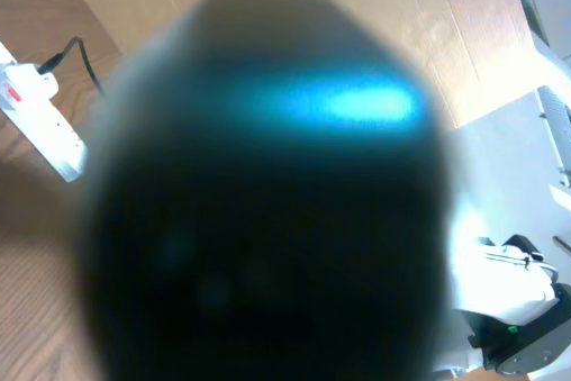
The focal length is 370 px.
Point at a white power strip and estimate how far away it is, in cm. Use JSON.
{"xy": [19, 89], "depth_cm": 42.2}
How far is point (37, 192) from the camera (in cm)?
43.7
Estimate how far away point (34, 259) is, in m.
0.39
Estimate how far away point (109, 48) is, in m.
0.81
